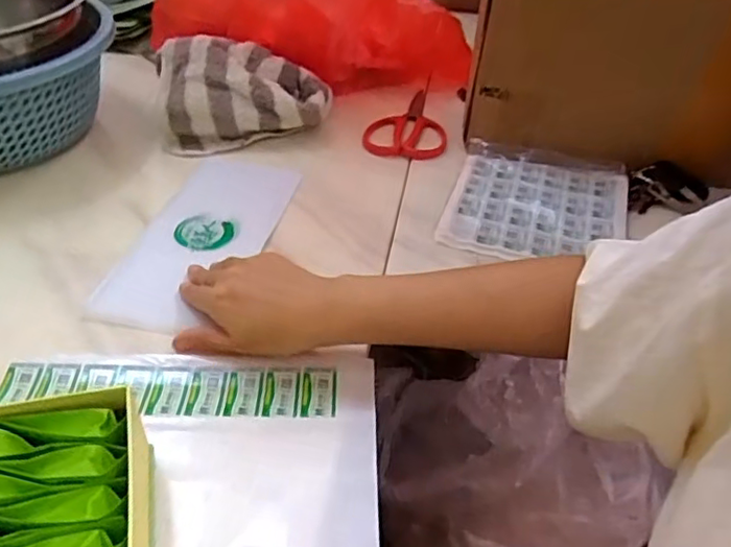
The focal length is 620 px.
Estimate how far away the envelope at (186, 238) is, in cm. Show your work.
Opposite edges: (267, 165), (129, 327)
Actual size ≈ 20.3 cm
Apparent size = sqrt((267 - 129)^2 + (327 - 165)^2) = 213 px
Depth = focal length * actual size / apparent size = 620 * 20.3 / 213 = 59.1 cm
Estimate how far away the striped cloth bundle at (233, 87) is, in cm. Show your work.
Opposite edges: (163, 94), (332, 94)
Actual size ≈ 19.8 cm
Apparent size = 332 - 163 = 169 px
Depth = focal length * actual size / apparent size = 620 * 19.8 / 169 = 72.6 cm
